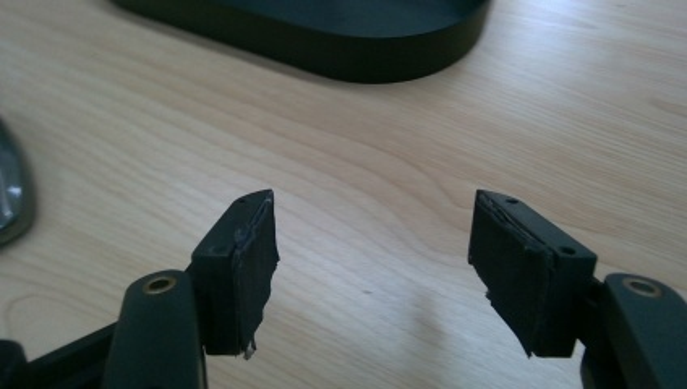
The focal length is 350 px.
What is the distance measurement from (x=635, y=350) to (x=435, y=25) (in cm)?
21.1

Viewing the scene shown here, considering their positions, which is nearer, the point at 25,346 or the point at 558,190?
the point at 25,346

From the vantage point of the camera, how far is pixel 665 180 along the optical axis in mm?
162

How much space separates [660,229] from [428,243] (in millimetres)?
101

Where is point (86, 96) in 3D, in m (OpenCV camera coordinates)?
(-0.146, -0.056, 0.199)

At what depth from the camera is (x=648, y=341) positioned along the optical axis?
5.2 centimetres

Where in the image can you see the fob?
[13, 195]

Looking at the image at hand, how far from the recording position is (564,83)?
19.5 centimetres

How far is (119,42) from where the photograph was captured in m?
0.222

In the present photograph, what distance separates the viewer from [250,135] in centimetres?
18.2

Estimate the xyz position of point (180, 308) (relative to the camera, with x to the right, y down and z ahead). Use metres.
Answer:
(-0.027, 0.019, 0.059)

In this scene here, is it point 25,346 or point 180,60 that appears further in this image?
point 180,60

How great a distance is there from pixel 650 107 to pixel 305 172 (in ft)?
0.605

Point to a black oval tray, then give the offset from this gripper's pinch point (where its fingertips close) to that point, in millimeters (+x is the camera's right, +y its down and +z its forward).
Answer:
(324, 49), offset (-18, -83, 73)

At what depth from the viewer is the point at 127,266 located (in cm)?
14.8

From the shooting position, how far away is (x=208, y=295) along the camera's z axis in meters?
0.067

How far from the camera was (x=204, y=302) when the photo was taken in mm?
67

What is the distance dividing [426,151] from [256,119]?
0.296 feet

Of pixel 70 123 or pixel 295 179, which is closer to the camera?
pixel 295 179
